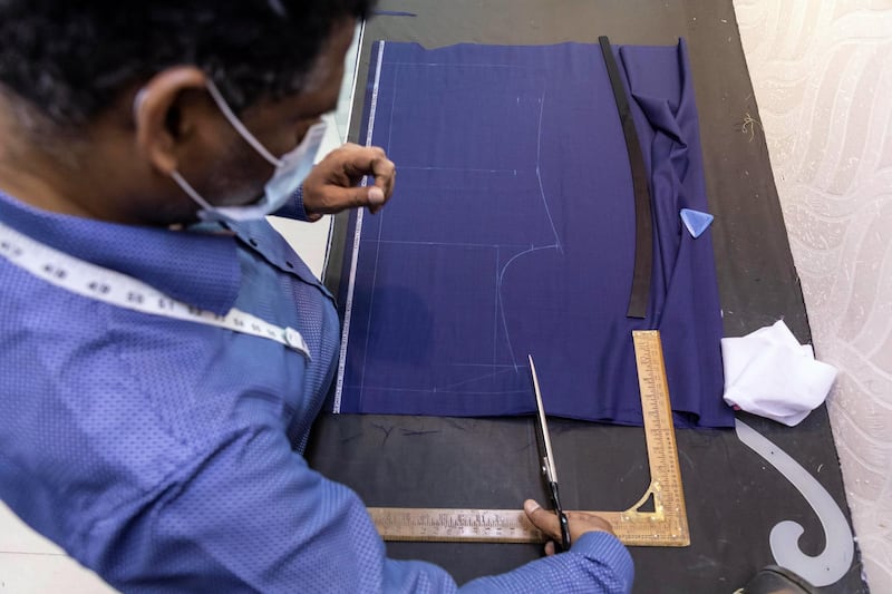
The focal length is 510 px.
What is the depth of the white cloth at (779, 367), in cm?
98.5
